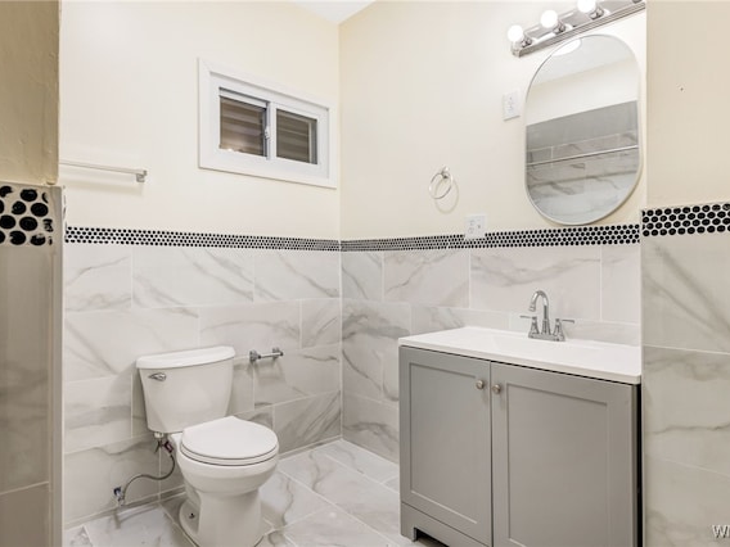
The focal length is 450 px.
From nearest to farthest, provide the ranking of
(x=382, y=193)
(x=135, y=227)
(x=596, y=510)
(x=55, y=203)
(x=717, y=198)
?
1. (x=55, y=203)
2. (x=717, y=198)
3. (x=596, y=510)
4. (x=135, y=227)
5. (x=382, y=193)

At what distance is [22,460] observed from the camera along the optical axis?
498 mm

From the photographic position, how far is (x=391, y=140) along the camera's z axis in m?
2.65

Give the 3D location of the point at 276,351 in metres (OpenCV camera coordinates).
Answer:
(-0.51, 0.45, 2.63)

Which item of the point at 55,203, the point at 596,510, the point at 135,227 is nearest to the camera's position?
the point at 55,203

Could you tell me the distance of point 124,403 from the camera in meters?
2.15

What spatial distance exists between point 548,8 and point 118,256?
2.22 meters

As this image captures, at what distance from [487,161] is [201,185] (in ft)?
4.84

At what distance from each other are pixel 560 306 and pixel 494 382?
557 mm

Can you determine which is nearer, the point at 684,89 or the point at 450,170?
the point at 684,89

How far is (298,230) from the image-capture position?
109 inches

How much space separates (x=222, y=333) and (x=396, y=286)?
3.24ft

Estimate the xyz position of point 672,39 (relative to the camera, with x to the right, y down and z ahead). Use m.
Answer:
(0.80, -0.61, 1.16)

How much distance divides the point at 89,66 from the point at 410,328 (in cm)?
199

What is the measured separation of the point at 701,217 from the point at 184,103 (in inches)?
89.8

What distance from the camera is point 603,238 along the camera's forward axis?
1769 mm

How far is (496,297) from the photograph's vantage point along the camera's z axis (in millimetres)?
2129

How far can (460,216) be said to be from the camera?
90.4 inches

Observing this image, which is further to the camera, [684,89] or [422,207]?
[422,207]

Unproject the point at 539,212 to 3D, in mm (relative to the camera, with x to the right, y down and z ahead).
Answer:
(772, -270, 1978)

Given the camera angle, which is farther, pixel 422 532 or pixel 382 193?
pixel 382 193

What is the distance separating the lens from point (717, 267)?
1.09m

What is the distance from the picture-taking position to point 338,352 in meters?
2.96
